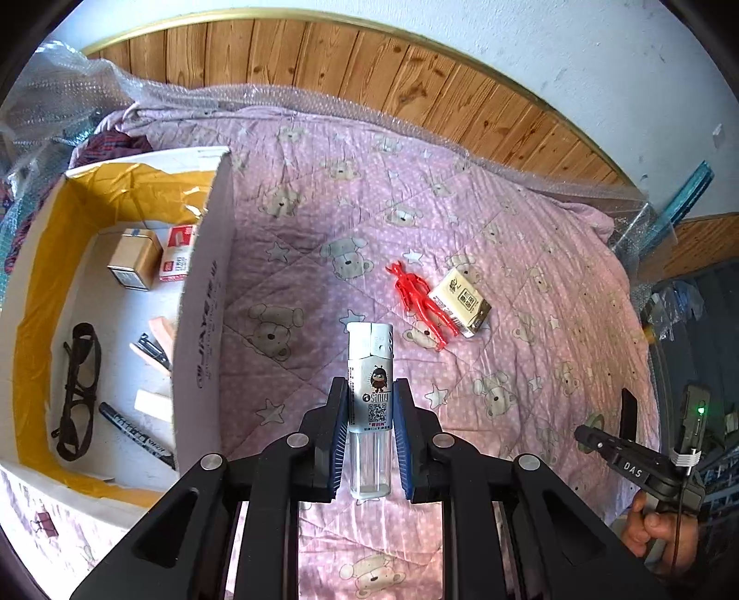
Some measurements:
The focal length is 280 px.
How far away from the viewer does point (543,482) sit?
roughly 5.4cm
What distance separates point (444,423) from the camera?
roughly 28.7cm
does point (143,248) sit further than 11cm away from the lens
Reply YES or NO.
YES
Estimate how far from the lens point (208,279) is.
roughly 19.7cm
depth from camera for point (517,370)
roughly 34.9cm
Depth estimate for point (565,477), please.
roughly 29.5cm
